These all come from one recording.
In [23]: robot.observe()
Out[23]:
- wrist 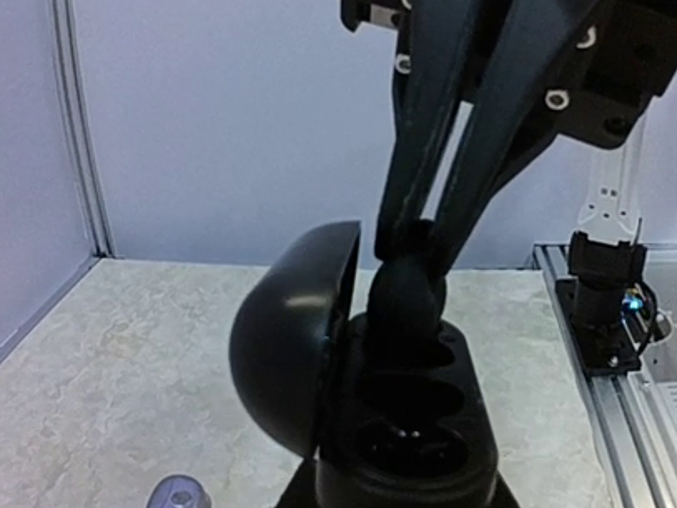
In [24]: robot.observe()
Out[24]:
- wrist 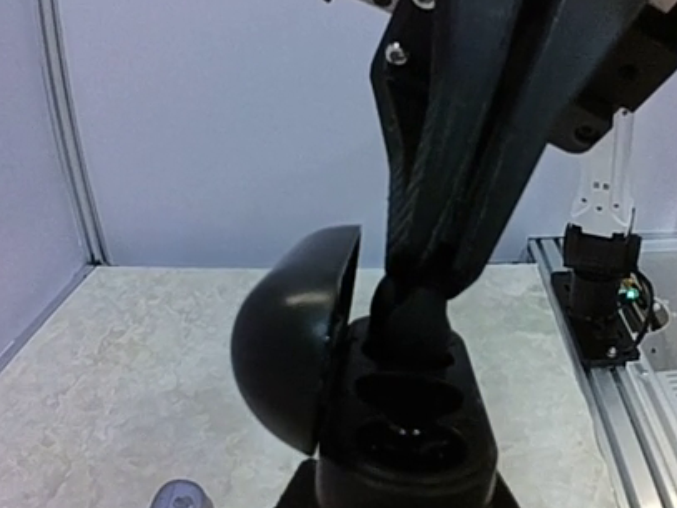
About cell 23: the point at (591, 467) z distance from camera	464 mm
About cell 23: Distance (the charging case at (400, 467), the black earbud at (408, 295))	33 mm
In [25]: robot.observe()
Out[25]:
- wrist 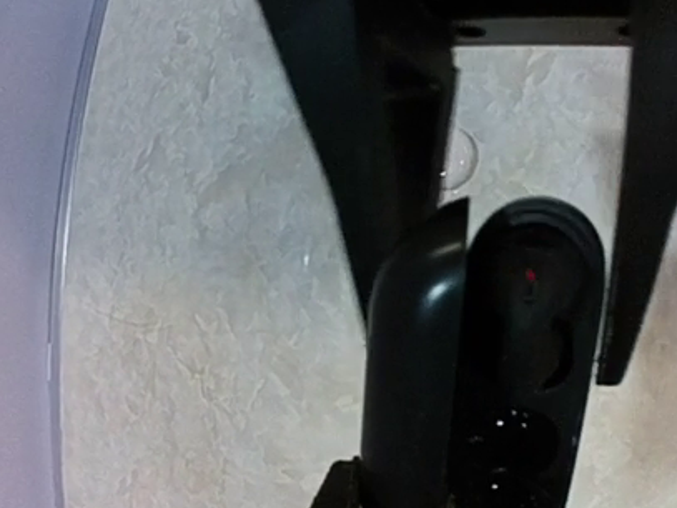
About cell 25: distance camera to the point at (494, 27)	121 mm
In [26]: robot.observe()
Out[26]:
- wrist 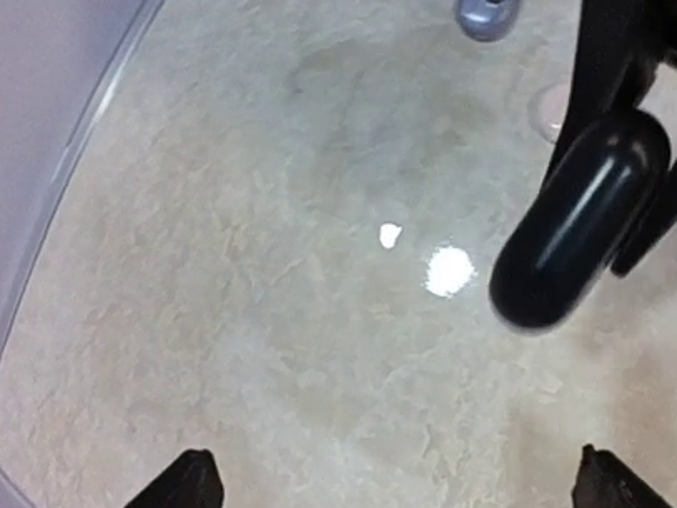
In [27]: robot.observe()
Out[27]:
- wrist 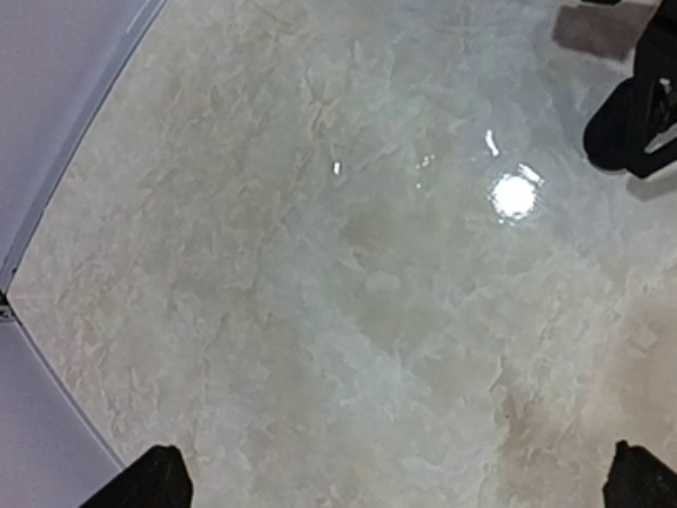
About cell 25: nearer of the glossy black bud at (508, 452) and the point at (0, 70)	The glossy black bud at (508, 452)
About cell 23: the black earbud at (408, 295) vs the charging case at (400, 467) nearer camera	The charging case
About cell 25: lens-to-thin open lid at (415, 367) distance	83 mm
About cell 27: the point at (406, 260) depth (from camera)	399 mm
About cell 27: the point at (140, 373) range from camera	497 mm
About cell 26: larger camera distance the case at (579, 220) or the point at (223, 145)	The point at (223, 145)
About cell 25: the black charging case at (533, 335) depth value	89 mm
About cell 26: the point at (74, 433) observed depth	526 mm
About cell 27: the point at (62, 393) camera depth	588 mm
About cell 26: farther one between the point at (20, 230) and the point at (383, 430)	The point at (20, 230)
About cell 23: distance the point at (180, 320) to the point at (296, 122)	326 mm
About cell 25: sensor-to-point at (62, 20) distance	599 mm
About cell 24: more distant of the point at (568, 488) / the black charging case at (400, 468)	The point at (568, 488)
